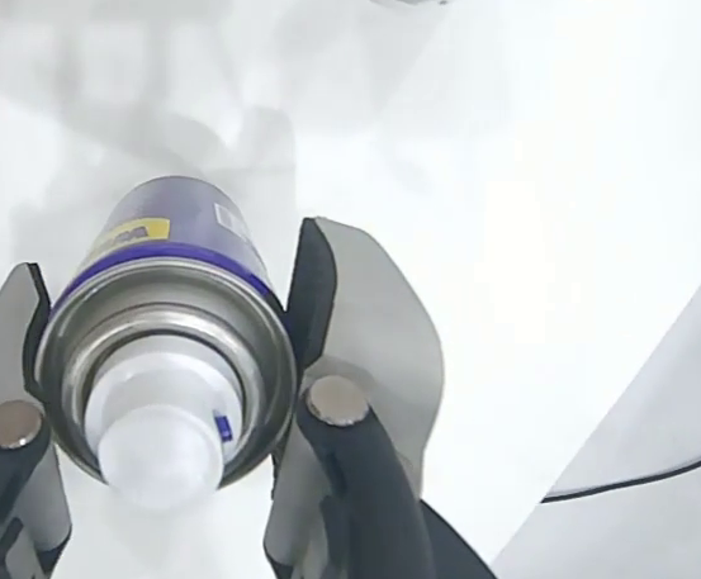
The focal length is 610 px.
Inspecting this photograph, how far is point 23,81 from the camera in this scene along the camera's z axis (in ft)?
0.531

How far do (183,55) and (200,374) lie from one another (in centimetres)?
12.2

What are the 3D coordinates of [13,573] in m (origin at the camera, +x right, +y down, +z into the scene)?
(-0.043, 0.038, 0.074)

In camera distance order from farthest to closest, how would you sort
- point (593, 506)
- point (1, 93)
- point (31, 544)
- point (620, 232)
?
1. point (593, 506)
2. point (620, 232)
3. point (1, 93)
4. point (31, 544)

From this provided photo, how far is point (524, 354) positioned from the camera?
0.233 m

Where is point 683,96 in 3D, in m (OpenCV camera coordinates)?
(0.103, -0.060, 0.216)

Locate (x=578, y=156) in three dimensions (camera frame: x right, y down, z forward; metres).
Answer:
(0.070, -0.041, 0.213)

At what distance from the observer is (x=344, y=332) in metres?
0.099

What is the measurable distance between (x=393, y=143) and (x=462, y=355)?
0.255 ft

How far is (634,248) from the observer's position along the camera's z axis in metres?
0.230

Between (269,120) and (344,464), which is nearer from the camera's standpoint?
(344,464)

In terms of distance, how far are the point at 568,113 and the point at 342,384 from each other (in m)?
0.151

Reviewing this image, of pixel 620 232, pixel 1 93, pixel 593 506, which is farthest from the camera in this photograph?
pixel 593 506

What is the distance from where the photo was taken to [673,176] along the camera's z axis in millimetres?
224

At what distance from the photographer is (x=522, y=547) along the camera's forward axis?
3.249ft

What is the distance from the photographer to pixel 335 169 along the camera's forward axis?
19.6 centimetres

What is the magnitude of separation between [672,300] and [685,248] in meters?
0.019

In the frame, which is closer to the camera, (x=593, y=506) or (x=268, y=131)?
(x=268, y=131)

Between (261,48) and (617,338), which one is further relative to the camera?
(617,338)

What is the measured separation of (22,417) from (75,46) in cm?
12.5

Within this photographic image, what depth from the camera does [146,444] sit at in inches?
3.08

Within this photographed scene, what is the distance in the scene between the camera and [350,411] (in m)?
0.088

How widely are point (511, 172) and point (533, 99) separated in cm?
2.3
